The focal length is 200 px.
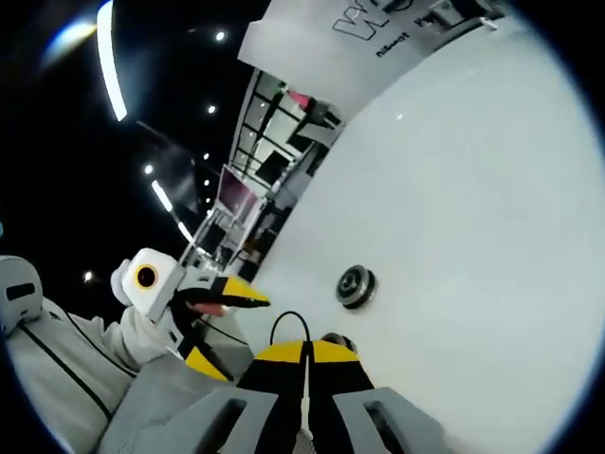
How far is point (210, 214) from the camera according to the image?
5097 millimetres

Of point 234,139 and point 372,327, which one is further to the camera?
point 234,139

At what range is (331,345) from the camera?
0.090 metres

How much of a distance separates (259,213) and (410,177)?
2.167 feet

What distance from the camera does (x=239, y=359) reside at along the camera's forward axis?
314 mm

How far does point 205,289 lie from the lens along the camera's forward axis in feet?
0.587

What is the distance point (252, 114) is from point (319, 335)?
13.594ft

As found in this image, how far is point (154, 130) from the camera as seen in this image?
0.524 metres

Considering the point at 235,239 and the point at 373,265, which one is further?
the point at 235,239

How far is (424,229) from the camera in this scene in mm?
164

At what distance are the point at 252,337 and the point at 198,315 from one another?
0.593 feet

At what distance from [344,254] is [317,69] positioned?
7.606 ft

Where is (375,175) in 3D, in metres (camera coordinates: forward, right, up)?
(0.333, 0.128, 0.092)

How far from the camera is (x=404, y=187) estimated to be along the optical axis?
233 mm

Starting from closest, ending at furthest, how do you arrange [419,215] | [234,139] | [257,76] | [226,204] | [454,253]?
[454,253]
[419,215]
[226,204]
[257,76]
[234,139]

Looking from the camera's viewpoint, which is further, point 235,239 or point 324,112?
point 235,239

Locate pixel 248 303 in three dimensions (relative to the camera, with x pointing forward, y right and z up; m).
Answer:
(0.162, -0.047, -0.067)

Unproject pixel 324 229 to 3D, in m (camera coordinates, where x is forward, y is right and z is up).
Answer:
(0.382, 0.043, -0.005)

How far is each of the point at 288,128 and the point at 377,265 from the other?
3811 millimetres

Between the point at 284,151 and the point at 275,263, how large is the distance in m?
3.894

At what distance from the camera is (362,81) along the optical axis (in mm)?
1643

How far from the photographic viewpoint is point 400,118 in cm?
38.3

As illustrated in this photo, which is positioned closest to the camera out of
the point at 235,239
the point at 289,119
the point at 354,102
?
the point at 354,102
